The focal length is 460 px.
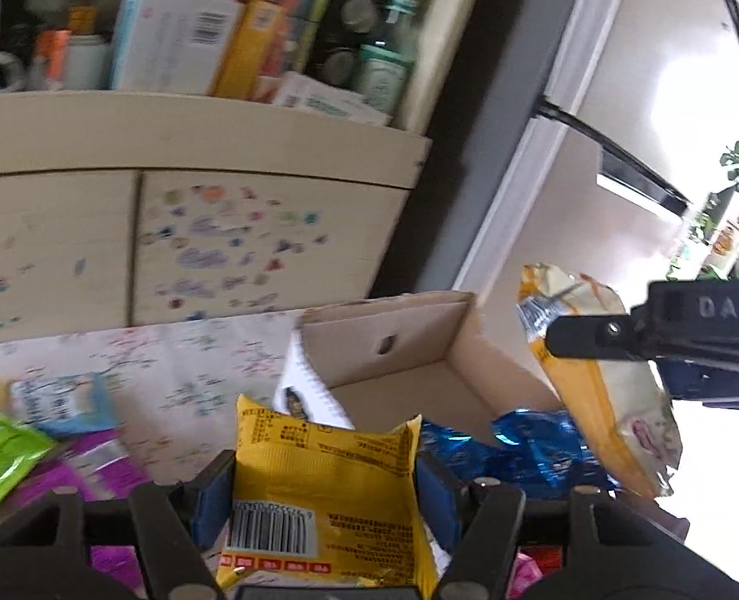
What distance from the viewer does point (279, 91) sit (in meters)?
0.35

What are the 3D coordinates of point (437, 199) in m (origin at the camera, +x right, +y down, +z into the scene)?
(0.082, -0.122, 0.547)

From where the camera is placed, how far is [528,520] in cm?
8.4

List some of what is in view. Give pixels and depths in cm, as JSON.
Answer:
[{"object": "floral tablecloth", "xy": [186, 362], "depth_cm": 36.1}, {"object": "sticker-covered cabinet", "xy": [259, 244], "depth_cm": 40.9}, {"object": "yellow snack packet", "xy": [327, 493], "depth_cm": 12.3}, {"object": "crowded shelf", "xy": [173, 40], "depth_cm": 26.3}, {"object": "blue foil packet", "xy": [531, 449], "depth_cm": 28.2}, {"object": "open cardboard box", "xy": [432, 350], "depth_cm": 43.5}]

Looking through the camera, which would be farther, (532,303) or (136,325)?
(136,325)

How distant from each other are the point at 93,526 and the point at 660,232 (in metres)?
0.85

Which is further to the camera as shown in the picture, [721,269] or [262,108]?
[721,269]

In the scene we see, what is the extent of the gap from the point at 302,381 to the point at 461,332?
193 mm

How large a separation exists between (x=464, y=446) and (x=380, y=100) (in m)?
0.33

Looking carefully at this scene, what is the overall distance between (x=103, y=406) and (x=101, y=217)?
14.3 cm

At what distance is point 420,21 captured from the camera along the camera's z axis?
16.13 inches

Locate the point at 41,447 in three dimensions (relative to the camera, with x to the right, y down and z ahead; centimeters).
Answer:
(-20.0, 8.6, 22.0)

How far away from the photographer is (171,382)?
337 millimetres

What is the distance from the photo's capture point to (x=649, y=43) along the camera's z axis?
376mm

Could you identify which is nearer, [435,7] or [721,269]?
[435,7]

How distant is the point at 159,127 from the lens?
29.5 cm

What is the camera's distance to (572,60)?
0.38 meters

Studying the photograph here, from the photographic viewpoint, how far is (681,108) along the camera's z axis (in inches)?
19.64
